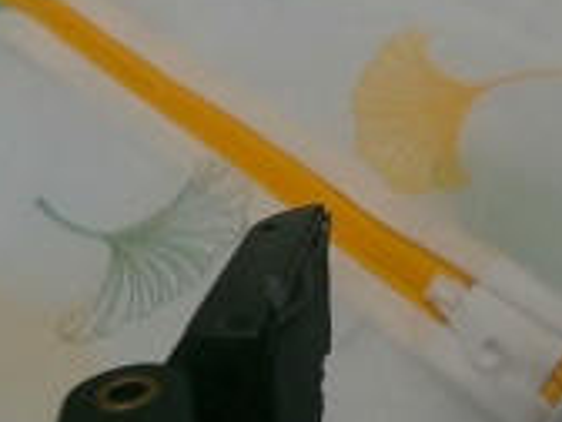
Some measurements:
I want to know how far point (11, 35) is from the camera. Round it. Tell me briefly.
Around 25 centimeters.
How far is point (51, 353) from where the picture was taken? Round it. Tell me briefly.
18 centimeters.
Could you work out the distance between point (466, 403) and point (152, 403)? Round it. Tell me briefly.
Estimated: 9 centimeters.
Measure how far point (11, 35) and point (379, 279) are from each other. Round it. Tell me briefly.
Around 15 centimeters, point to point.
